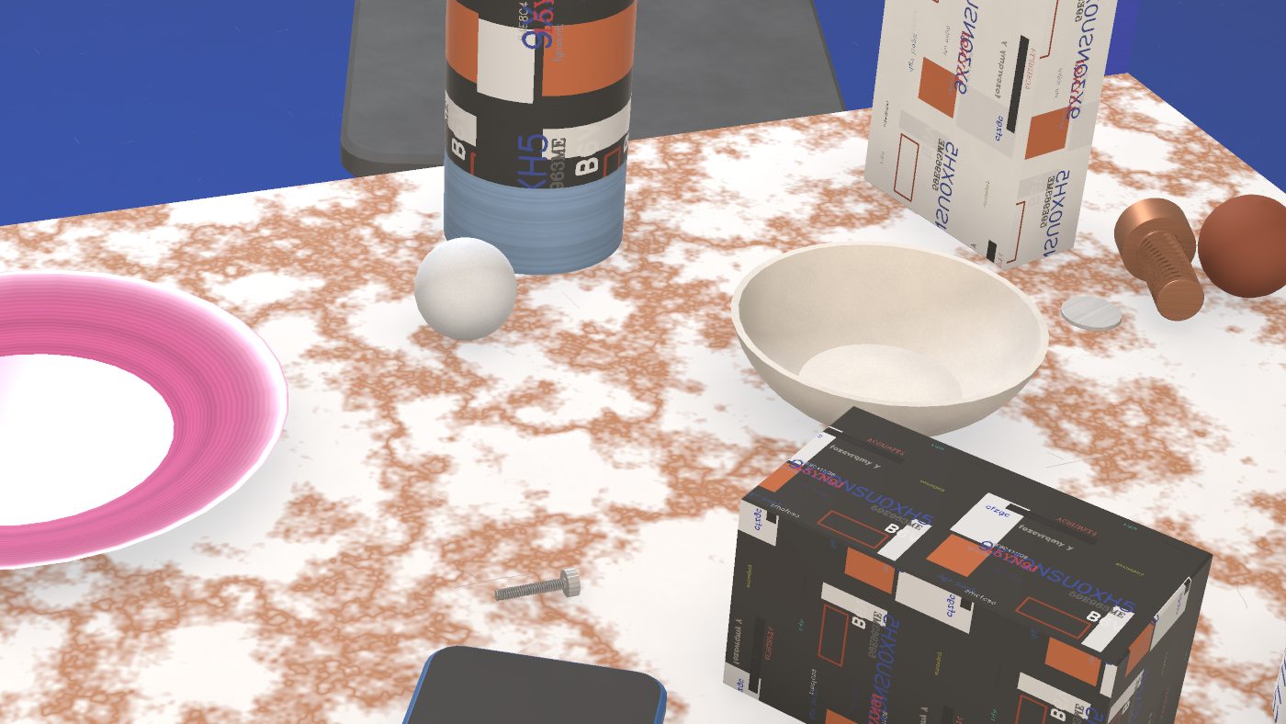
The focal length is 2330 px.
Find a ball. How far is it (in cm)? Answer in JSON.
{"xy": [465, 288], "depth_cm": 88.6}
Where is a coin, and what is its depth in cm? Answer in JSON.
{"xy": [1091, 313], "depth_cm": 95.3}
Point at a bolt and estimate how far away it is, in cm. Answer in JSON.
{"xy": [1161, 255], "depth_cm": 95.3}
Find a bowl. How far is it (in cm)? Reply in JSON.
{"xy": [888, 333], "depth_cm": 92.1}
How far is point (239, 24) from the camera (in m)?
3.222
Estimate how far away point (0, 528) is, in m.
0.783
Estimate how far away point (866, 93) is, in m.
3.151
